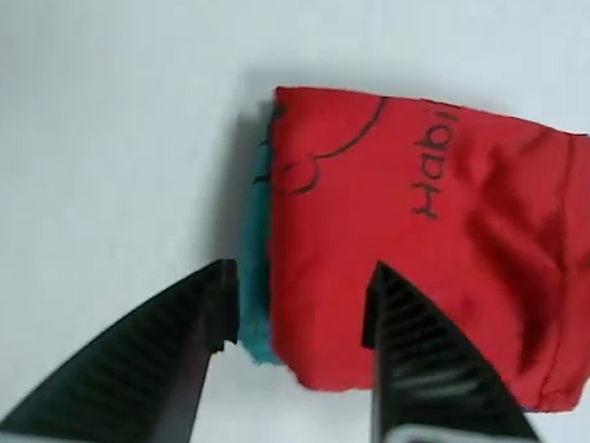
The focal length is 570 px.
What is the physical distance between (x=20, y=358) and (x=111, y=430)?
0.220 meters

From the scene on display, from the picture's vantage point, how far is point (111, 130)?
0.287 metres

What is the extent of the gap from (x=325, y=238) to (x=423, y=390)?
0.513 feet

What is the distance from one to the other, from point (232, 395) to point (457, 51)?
8.95 inches

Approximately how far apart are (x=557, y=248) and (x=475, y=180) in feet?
0.155

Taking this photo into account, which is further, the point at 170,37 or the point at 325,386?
the point at 170,37

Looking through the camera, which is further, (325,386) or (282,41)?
(282,41)

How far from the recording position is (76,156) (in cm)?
28.3

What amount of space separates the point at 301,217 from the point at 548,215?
11.7 cm

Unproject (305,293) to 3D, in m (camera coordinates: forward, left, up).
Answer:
(0.239, -0.004, -0.030)

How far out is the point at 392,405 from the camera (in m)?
0.090

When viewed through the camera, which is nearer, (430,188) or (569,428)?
(430,188)

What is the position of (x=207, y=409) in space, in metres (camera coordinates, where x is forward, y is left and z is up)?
(0.292, 0.044, -0.095)

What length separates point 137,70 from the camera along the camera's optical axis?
0.291m

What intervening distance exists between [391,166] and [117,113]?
0.461ft

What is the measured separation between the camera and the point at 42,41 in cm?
28.1

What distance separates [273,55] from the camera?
0.307 meters

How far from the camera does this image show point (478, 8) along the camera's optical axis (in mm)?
335

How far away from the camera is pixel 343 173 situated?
0.259 metres

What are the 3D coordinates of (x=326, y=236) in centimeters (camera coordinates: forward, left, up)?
(24.9, -1.4, -0.7)

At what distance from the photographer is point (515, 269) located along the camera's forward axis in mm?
270
